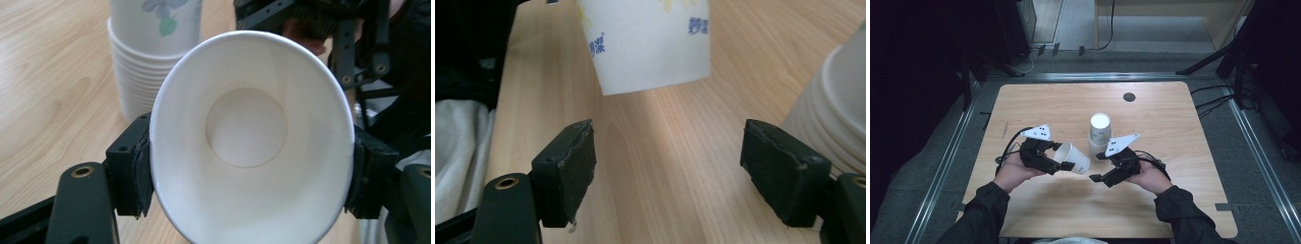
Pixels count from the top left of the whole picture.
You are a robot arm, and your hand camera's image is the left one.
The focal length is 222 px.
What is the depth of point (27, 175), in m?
0.189
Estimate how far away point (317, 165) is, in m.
0.084
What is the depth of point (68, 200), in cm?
5.4
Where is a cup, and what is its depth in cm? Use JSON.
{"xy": [249, 132], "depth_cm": 11.7}
